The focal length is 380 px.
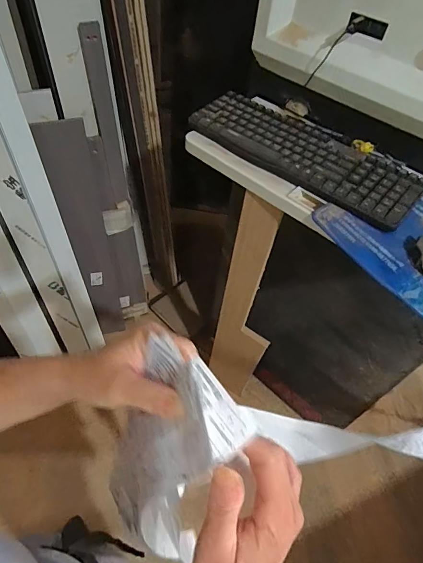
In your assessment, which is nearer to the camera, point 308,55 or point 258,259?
point 308,55

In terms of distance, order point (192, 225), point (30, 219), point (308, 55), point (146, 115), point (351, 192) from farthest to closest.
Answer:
point (192, 225)
point (146, 115)
point (30, 219)
point (308, 55)
point (351, 192)

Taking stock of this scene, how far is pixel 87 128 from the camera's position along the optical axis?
1.33 m

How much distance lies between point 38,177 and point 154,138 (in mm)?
435

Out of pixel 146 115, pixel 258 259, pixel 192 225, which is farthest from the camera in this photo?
pixel 192 225

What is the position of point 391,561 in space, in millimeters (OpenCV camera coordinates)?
(570, 890, 1259)

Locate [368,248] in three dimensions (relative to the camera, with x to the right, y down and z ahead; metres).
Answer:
(0.212, -0.047, 0.516)

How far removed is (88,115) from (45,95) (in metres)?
0.22

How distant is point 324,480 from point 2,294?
4.176 feet

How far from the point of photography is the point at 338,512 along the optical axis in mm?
1357

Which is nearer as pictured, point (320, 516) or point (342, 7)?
point (342, 7)

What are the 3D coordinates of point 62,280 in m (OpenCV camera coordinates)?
(-0.511, -0.009, 1.257)

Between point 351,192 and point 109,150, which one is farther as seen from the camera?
point 109,150

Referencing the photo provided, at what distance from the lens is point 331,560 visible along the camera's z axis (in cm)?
129.8

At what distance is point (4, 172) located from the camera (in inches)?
39.35

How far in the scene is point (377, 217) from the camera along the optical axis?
1.717 feet

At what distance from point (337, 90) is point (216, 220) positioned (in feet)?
4.81

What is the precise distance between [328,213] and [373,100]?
22.7cm

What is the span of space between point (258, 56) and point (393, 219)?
15.44 inches

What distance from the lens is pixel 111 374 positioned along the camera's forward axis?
27.6 centimetres

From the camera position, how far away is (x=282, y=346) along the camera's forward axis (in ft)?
3.75

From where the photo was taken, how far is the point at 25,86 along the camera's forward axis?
103.8 centimetres

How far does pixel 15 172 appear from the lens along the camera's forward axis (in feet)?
3.34
